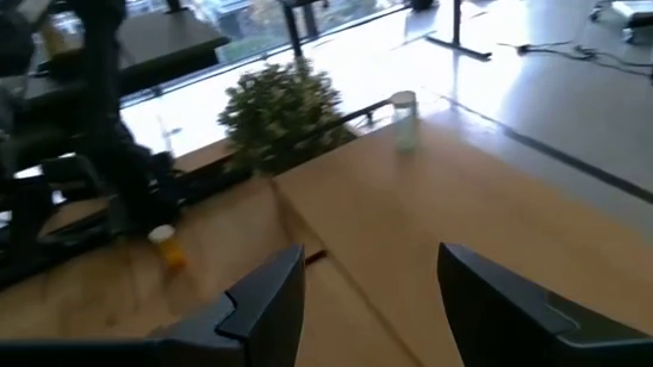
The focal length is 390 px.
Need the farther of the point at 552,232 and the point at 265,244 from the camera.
the point at 265,244

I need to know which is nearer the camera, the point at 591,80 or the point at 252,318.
the point at 252,318

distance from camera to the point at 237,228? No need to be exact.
0.61 m

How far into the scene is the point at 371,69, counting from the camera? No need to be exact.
3.12 m

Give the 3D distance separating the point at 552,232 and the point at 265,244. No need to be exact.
0.38 m

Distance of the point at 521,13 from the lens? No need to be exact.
3.46 m

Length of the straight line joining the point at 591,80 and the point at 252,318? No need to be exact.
2.95 m

